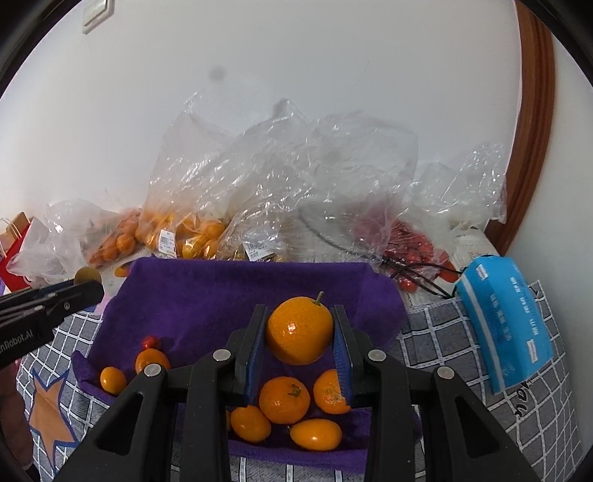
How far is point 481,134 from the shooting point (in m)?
0.284

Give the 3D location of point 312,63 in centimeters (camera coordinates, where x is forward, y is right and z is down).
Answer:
(25.7, 2.1, -25.2)

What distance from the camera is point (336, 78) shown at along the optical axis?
27.0 cm

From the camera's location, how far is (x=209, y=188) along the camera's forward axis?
31.8cm

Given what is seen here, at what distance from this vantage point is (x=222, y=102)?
295 mm

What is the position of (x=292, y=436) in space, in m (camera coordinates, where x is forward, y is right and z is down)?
(0.140, -0.004, 0.160)

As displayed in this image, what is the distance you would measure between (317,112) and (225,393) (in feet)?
1.135

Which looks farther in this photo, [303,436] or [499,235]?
[499,235]

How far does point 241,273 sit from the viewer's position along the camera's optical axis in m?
0.279

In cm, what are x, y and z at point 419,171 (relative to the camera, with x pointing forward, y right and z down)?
(33.0, 20.1, -11.6)

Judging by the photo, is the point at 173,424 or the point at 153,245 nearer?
the point at 173,424

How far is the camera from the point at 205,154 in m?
0.292

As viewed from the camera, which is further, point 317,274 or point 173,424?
point 317,274

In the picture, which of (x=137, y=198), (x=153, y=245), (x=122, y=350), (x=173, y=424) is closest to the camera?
(x=173, y=424)

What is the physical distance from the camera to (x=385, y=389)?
0.187 feet

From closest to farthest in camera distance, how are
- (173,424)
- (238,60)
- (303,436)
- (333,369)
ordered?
(173,424)
(303,436)
(333,369)
(238,60)

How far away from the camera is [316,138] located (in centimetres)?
21.1

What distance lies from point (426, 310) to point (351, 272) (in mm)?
104

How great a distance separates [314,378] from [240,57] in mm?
414

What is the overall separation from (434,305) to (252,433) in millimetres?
239

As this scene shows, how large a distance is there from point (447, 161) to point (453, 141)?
0.040 meters

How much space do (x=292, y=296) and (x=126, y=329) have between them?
224 millimetres

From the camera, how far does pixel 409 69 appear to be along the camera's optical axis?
24.5cm
